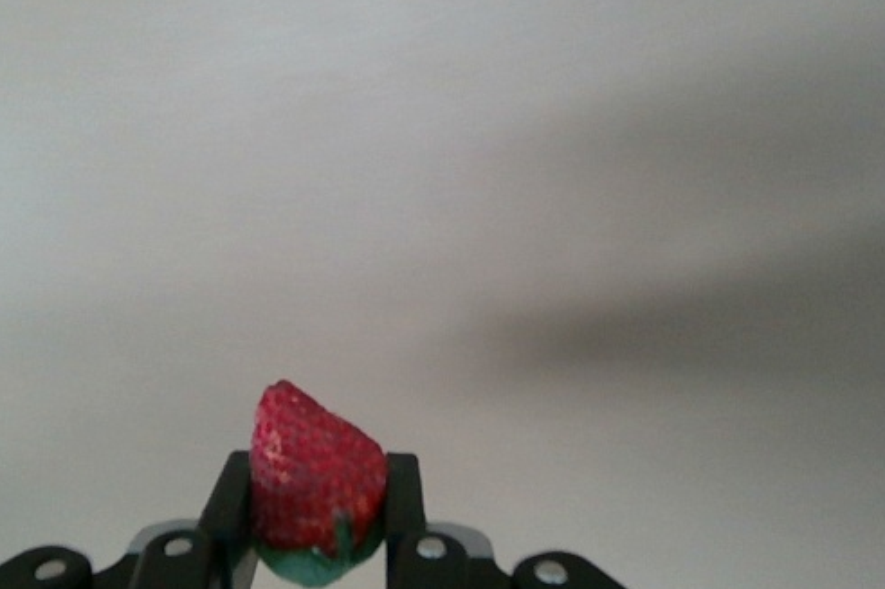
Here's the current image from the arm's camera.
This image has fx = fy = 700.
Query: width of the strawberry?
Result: 1.1 inches
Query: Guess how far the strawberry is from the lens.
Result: 5.3 inches
